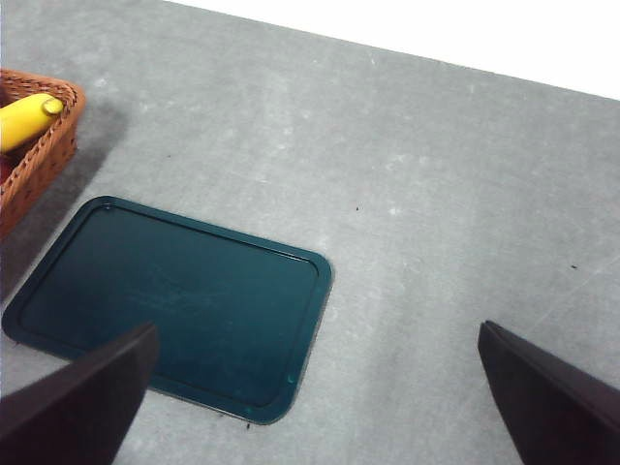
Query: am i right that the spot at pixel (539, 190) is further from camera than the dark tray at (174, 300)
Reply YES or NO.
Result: YES.
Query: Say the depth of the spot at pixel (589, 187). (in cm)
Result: Somewhere near 50.8cm.
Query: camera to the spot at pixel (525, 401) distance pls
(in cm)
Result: I'd estimate 9.9cm.
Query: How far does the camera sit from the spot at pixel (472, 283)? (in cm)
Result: 43.3cm or so.
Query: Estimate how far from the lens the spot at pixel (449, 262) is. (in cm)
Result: Somewhere near 44.5cm.
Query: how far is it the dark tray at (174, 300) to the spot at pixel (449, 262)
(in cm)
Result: About 27.2cm, straight-line.
